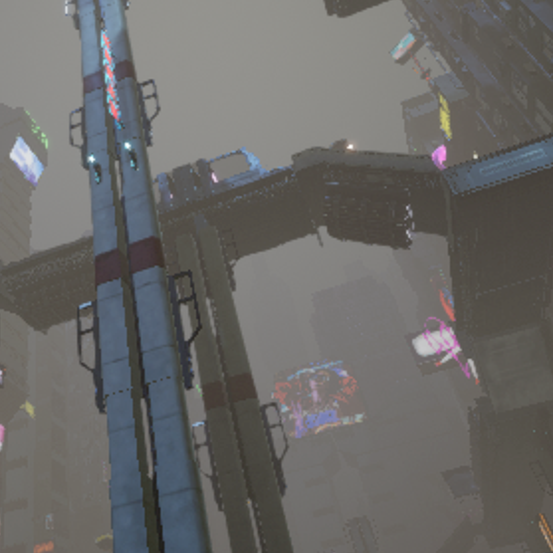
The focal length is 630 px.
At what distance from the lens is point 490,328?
46.0 m

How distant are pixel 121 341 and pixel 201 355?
11429 millimetres

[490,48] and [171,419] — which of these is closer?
[171,419]

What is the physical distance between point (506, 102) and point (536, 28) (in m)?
12.1

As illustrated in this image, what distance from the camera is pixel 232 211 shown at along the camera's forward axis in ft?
114

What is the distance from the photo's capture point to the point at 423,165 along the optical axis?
3314cm

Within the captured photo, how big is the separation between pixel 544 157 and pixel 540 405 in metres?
24.0

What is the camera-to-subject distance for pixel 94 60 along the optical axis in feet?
79.3

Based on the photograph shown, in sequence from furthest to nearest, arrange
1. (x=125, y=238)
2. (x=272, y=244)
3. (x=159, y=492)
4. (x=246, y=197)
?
(x=272, y=244), (x=246, y=197), (x=125, y=238), (x=159, y=492)

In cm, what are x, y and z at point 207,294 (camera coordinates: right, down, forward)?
(-349, 74, 3073)

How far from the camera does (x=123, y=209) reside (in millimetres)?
20365

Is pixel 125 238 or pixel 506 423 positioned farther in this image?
pixel 506 423

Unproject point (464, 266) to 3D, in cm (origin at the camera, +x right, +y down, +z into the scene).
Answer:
(1020, -93, 3956)

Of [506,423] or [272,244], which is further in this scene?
[506,423]

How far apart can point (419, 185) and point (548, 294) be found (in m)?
16.9

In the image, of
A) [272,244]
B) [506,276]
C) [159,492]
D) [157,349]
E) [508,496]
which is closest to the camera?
[159,492]

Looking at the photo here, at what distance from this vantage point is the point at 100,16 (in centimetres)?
2684

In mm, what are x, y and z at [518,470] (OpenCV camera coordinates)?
(19431, 15701, 63051)

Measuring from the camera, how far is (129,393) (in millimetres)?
16594

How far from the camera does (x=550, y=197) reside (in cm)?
3497

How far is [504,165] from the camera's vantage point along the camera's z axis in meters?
32.1

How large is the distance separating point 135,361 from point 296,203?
19.6 m

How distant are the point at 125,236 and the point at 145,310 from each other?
322cm
